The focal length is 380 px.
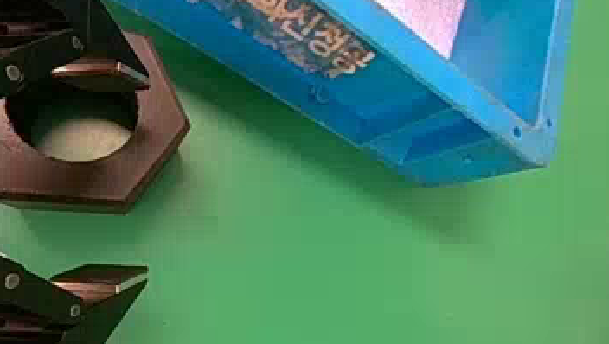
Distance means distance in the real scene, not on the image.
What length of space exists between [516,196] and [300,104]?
244 mm

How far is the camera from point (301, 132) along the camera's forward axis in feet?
0.884

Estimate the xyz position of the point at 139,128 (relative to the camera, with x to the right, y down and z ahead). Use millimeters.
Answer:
(-77, -20, 175)

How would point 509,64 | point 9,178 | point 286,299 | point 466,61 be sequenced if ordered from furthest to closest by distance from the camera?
1. point 466,61
2. point 509,64
3. point 286,299
4. point 9,178

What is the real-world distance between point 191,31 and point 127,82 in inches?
4.04

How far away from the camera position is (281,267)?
0.246 m

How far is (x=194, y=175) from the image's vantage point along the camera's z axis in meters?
0.232

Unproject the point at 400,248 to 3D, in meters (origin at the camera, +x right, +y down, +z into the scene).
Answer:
(0.075, 0.060, 0.290)

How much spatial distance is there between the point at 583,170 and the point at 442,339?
27.8 cm

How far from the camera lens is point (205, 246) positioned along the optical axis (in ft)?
0.747

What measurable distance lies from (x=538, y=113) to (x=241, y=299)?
21.6 cm

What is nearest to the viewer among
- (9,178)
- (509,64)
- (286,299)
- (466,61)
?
(9,178)

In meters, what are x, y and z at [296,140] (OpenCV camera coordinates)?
(-0.005, -0.022, 0.267)

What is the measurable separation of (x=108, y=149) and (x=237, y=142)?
7.6 cm

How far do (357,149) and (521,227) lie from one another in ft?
0.643

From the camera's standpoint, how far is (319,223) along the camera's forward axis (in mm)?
263

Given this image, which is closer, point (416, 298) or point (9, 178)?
point (9, 178)

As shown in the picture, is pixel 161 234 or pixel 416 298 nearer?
pixel 161 234

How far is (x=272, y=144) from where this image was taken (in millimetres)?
258

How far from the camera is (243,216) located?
0.789ft

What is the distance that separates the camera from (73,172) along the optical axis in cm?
16.0

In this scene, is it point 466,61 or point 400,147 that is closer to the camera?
point 400,147

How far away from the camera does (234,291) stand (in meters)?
0.231
